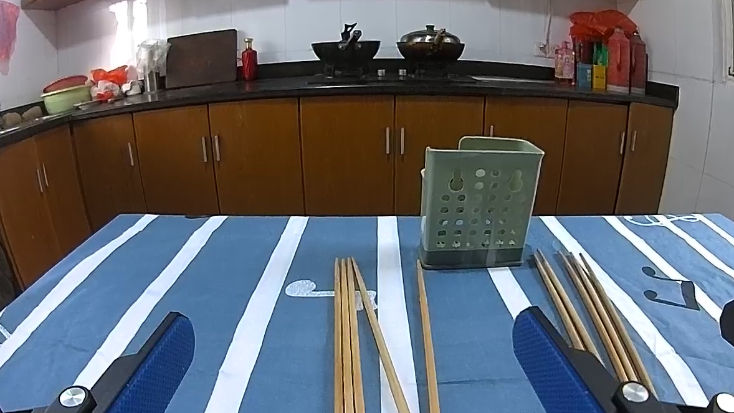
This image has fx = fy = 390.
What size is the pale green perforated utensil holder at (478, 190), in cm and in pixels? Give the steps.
Real span ≈ 15.4 cm
Edge pixels: (479, 266), (483, 136)
Span in pixels = √((483 − 479)² + (266 − 136)²) = 130 px
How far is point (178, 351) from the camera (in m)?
0.100
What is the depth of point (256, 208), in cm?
160.7
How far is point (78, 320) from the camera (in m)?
0.318
